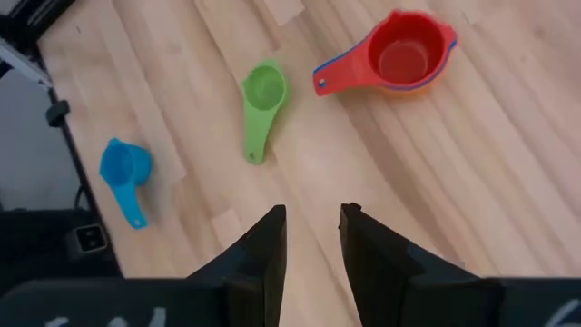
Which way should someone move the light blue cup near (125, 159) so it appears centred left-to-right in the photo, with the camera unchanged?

Right.

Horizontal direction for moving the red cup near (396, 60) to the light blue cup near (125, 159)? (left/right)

Left.

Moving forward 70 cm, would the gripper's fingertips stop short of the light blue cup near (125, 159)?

No.

